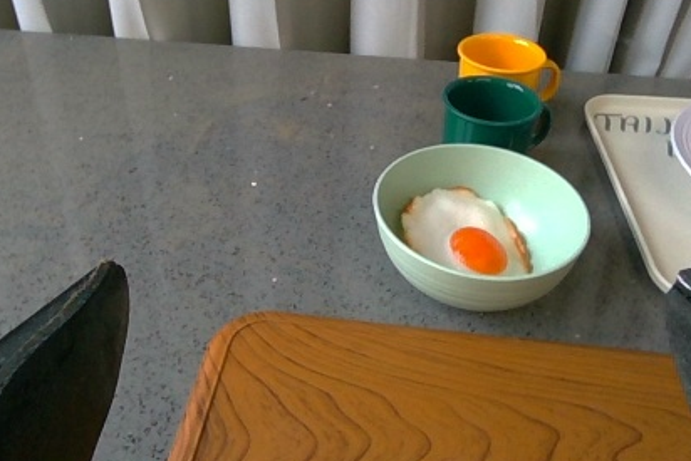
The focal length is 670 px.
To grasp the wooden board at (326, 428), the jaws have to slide left.
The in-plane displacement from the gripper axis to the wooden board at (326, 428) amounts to 0.011 meters left and 0.209 meters down.
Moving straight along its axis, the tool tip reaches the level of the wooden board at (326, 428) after 0.132 meters.
